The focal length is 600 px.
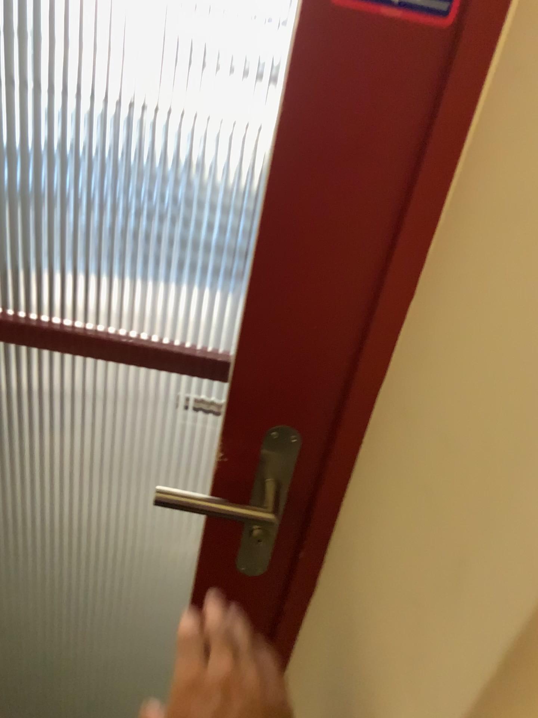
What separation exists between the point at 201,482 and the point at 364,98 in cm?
178

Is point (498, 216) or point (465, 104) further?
point (465, 104)

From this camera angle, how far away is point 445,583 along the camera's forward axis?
33 cm

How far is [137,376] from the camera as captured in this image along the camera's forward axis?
2551 millimetres

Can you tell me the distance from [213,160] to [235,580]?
34.1 inches

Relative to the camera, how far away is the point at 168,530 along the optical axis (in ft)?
6.06

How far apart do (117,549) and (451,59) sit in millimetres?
1647

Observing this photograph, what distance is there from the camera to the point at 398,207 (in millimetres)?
494

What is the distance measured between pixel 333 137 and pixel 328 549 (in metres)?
0.43

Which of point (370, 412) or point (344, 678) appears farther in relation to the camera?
point (370, 412)

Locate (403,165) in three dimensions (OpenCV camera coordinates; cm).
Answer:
(11, -15, 48)

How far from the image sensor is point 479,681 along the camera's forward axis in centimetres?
27

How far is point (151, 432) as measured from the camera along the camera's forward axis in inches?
87.9

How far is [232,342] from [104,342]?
633 millimetres

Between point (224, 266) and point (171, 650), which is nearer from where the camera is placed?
point (224, 266)

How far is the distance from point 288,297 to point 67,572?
1.43m

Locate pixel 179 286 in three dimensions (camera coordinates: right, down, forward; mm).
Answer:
(-226, -176, 1479)

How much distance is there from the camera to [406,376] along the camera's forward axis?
485mm

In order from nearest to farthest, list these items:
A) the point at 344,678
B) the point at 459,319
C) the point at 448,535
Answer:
the point at 448,535 → the point at 459,319 → the point at 344,678

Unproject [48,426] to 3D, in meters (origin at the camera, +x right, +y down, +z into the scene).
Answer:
(-0.80, 0.25, 2.15)

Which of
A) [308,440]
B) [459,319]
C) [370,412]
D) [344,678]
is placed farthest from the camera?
[308,440]

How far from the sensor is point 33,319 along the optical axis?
66 cm

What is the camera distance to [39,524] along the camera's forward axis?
179 cm
